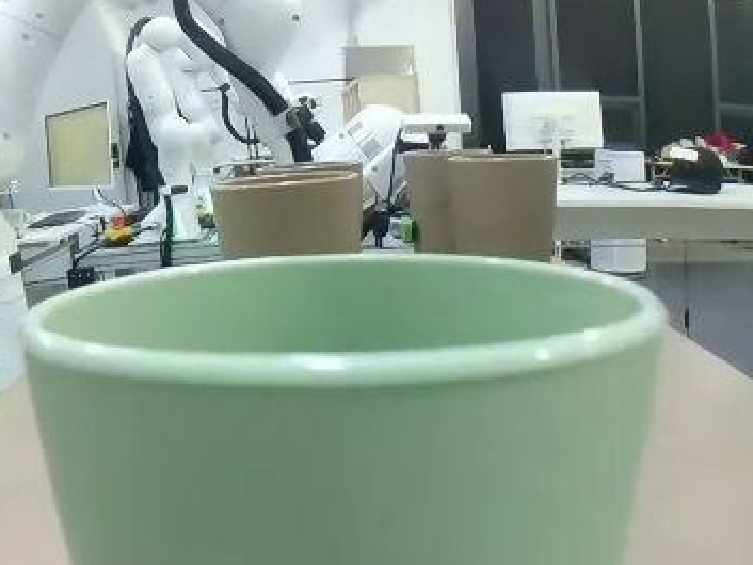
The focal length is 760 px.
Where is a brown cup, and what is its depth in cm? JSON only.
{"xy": [504, 195], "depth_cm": 53.8}
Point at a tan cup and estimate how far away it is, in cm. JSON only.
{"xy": [295, 212], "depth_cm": 40.2}
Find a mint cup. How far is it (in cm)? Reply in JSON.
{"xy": [346, 474], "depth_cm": 6.1}
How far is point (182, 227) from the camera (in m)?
2.59
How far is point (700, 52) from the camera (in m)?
5.49
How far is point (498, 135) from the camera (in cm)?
580.0
